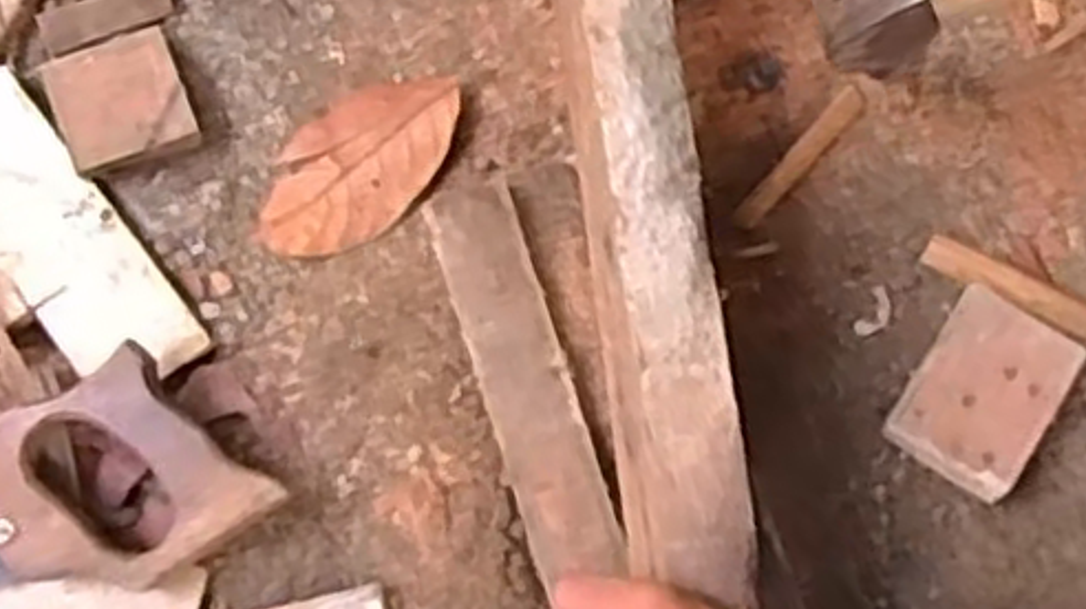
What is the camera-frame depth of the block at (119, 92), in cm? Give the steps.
Edges: (56, 126), (184, 82)
Physical size parallel to the image plane ≈ 6.6 cm
Size in pixels = √((184 − 56)² + (126 − 82)²) = 135 px
Focal length ≈ 1410 px
Distance = focal length × physical size / size in pixels = 1410 × 6.6 / 135 = 68.9 cm
